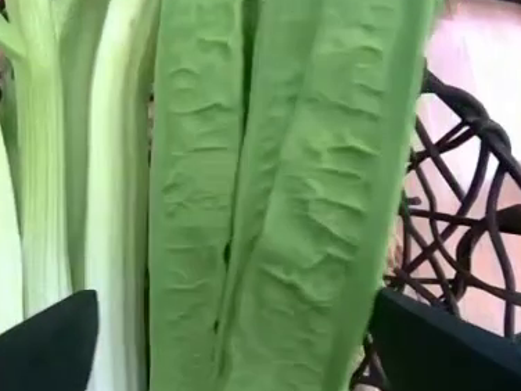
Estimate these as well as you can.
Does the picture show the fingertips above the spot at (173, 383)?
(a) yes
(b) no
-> a
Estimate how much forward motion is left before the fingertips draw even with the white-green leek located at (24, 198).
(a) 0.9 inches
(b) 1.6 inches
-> a
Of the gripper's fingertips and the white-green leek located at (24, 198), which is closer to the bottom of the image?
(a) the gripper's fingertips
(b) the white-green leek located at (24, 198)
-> a
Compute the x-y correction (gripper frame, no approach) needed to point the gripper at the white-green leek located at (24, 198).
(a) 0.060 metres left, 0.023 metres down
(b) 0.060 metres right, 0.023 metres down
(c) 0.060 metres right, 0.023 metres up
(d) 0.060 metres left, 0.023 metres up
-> d
